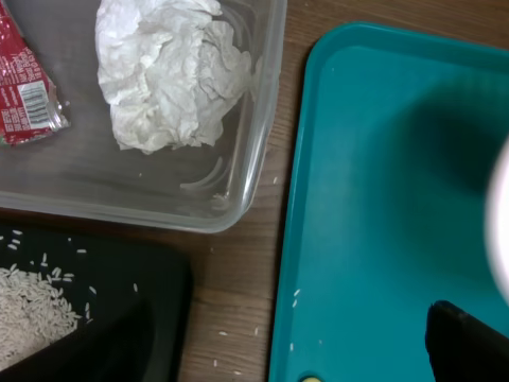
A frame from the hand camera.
The red wrapper: lateral and vertical shift needed to align the TCP?
left by 20.2 cm, then up by 2.3 cm

how much to move the arm left or right and up or down so it lines up with the teal tray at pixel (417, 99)
right by 10.9 cm, then up by 1.3 cm

how far forward must the claw go to be level with the red wrapper
17.2 cm

What is the projected distance from the fingertips to the teal tray along the approach direction?
23.6 cm

